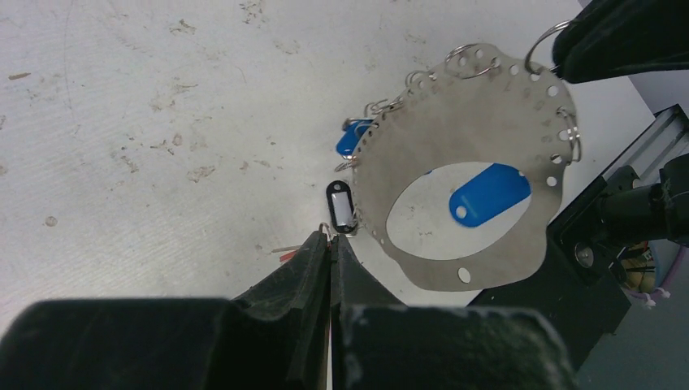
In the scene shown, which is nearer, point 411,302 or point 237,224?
point 237,224

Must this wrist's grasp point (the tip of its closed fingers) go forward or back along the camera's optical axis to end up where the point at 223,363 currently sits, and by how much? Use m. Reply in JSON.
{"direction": "back", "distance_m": 0.113}

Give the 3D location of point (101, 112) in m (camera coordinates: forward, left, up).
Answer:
(0.263, 0.182, 0.066)

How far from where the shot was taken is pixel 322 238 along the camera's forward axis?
132 millimetres

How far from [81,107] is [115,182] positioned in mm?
63

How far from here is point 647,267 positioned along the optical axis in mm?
448

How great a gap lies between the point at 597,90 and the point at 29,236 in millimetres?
671

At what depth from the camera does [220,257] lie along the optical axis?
0.877ft

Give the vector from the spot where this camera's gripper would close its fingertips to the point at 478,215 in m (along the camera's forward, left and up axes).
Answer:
(0.032, -0.075, 0.008)

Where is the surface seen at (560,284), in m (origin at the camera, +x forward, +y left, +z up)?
(0.383, -0.240, -0.094)

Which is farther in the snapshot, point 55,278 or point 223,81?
point 223,81

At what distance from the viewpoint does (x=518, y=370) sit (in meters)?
0.029

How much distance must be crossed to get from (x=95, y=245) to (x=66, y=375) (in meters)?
0.258

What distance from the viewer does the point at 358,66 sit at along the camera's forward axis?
1.185 feet

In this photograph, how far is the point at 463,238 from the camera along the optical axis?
1.162 ft

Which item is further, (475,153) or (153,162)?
(153,162)

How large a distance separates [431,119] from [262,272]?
17.5 cm

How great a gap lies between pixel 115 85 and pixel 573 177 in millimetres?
503

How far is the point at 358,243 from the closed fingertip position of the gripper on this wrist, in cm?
16.6

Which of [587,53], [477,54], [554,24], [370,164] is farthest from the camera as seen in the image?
[554,24]

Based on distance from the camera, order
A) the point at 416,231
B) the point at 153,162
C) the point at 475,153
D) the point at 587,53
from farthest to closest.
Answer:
the point at 416,231
the point at 153,162
the point at 475,153
the point at 587,53

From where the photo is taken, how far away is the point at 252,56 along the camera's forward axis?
0.320 meters

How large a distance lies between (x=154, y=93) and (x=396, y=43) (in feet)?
0.829

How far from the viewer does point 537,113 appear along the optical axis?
147 mm

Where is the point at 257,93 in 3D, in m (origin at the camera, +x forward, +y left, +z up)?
(0.313, 0.075, 0.095)

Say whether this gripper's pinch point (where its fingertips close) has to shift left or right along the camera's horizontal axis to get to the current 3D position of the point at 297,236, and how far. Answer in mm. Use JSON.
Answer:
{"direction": "left", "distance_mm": 32}

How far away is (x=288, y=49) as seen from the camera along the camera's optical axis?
0.336 meters
